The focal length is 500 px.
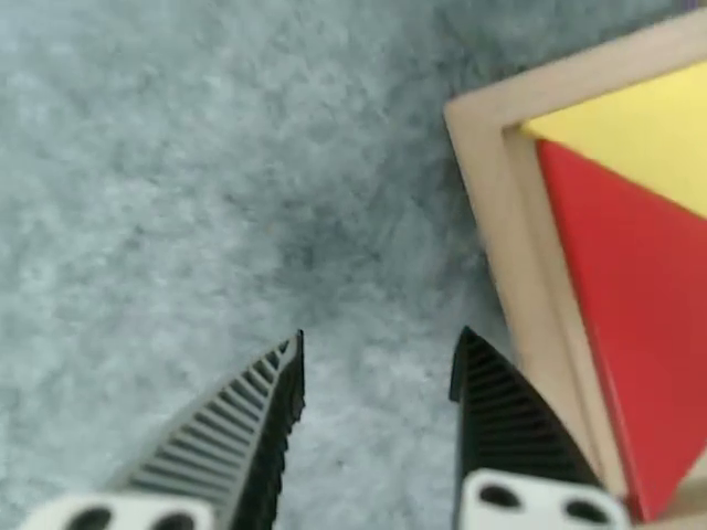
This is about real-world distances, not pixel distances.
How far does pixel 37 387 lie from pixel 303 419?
0.240 ft

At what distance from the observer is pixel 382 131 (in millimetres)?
114

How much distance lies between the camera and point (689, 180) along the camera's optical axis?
4.31 inches

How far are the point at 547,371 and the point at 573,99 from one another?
0.062m

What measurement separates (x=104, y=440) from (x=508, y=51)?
14.1cm

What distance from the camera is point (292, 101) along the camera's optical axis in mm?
114

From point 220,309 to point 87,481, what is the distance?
6.6 centimetres

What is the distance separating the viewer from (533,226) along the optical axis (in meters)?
0.114

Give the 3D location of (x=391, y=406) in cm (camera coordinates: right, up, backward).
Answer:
(1.0, -3.5, -12.7)

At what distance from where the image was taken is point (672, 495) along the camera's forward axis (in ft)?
0.406

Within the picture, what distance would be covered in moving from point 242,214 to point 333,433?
6.1cm

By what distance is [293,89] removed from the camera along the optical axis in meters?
0.113

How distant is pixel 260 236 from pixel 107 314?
1.80 inches

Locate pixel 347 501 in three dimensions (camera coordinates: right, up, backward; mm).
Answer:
(-1, -62, -134)

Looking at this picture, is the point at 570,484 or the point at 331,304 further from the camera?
the point at 331,304

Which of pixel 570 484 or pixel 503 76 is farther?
pixel 503 76

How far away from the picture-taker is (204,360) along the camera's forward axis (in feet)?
0.423

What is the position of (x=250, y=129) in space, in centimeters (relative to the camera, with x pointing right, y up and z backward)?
(-2.4, 3.2, -11.6)

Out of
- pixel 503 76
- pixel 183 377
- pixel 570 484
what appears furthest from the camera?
pixel 183 377

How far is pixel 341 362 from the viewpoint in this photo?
126 millimetres

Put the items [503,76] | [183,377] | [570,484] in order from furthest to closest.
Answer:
1. [183,377]
2. [503,76]
3. [570,484]

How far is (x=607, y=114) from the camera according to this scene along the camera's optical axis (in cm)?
10.8

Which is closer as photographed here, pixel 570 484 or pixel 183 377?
pixel 570 484
